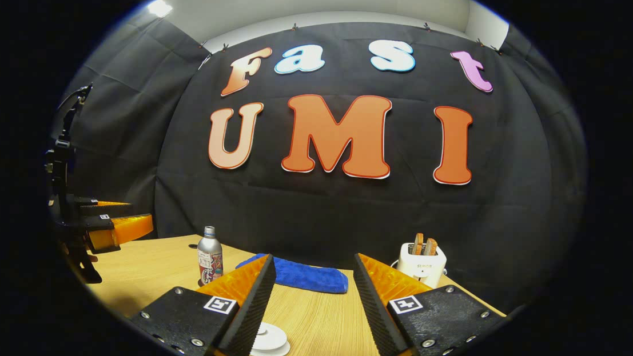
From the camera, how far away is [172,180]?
0.85m

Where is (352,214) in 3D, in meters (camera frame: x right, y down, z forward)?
(0.124, 0.140, 0.610)

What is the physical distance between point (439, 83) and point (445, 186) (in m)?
0.45

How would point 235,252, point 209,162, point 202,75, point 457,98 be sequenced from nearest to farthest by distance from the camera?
point 457,98 → point 235,252 → point 209,162 → point 202,75

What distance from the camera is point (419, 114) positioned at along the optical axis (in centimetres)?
52.9

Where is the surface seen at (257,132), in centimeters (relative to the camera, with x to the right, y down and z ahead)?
(-25.3, -21.9, 73.1)

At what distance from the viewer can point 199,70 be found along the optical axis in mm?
1003

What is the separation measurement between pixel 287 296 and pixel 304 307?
0.07 m

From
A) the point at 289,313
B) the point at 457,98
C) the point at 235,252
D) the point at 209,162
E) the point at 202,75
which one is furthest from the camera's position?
the point at 202,75

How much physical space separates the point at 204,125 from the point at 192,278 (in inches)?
33.70

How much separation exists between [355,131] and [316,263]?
0.57 meters

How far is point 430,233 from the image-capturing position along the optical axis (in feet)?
1.71

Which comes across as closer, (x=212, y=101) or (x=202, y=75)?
(x=212, y=101)

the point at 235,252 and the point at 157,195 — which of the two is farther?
the point at 157,195

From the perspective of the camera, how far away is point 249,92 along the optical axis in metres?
0.79

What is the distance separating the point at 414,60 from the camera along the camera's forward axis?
0.55 metres

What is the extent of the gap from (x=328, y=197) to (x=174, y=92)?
53.42 inches

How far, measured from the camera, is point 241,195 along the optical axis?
28.92 inches

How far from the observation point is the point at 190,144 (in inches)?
33.51

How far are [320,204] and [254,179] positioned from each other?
0.967ft

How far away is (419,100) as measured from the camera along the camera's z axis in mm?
528

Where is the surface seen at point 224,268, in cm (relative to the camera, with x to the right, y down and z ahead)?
(-32.5, 36.4, 51.6)

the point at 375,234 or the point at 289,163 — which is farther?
the point at 289,163
